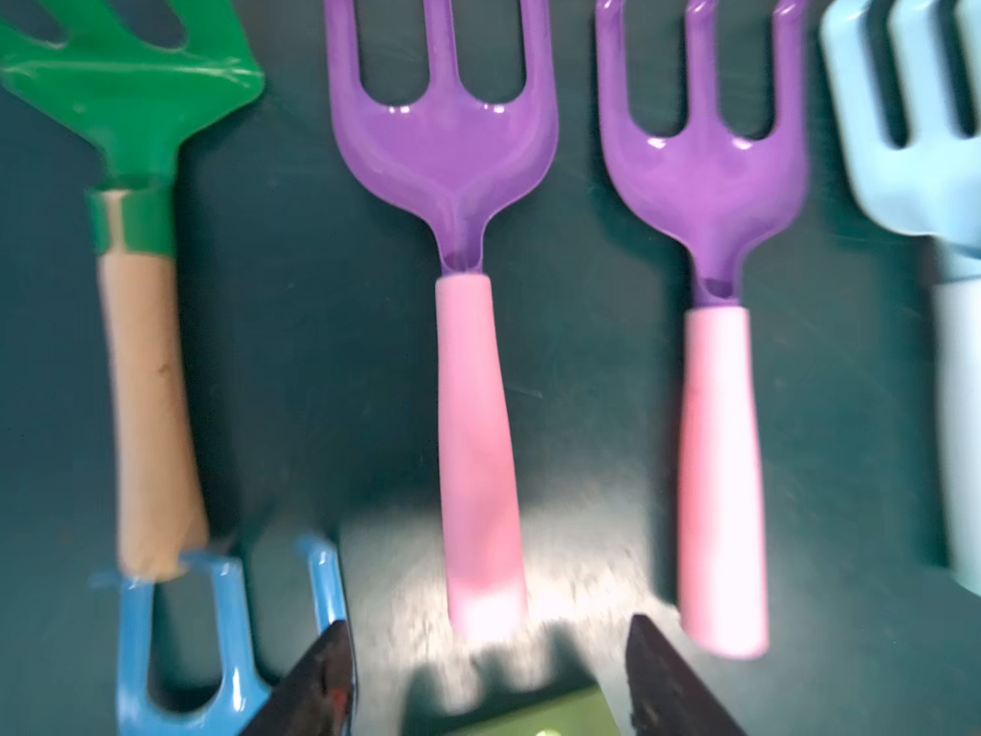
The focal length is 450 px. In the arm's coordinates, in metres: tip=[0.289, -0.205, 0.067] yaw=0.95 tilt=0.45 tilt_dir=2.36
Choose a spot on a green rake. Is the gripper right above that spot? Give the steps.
Green rake: pixel (135, 98)
Going straight down, the gripper lands at: (483, 532)
Error right in the picture ≈ -0.101 m
Error up in the picture ≈ 0.120 m
Picture right, in the arm's axes = (cos(yaw), sin(yaw)) = (cos(0.95), sin(0.95)) = (0.582, 0.813)
Picture up, in the arm's axes = (-sin(yaw), cos(yaw)) = (-0.813, 0.582)
Move = error right · picture right + error up · picture up = -0.101 · (0.582, 0.813) + 0.120 · (-0.813, 0.582) = (-0.156, -0.012) m
New position = tip + move = (0.289, -0.205) + (-0.156, -0.012) = (0.133, -0.217) m
Distance to move = √((-0.156)² + (-0.012)²) = 0.156 m
Lined up (within 0.02 m)? 0.156 ≥ 0.02, so no
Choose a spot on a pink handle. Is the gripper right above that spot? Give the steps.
Pink handle: pixel (481, 463)
Going straight down, the gripper lands at: (483, 532)
Error right in the picture ≈ 0.000 m
Error up in the picture ≈ 0.019 m
Picture right, in the arm's axes = (cos(yaw), sin(yaw)) = (cos(0.95), sin(0.95)) = (0.582, 0.813)
Picture up, in the arm's axes = (-sin(yaw), cos(yaw)) = (-0.813, 0.582)
Move = error right · picture right + error up · picture up = 0.000 · (0.582, 0.813) + 0.019 · (-0.813, 0.582) = (-0.015, 0.011) m
New position = tip + move = (0.289, -0.205) + (-0.015, 0.011) = (0.274, -0.194) m
Distance to move = √((-0.015)² + 0.011²) = 0.019 m
Lined up (within 0.02 m)? 0.019 < 0.02, so yes
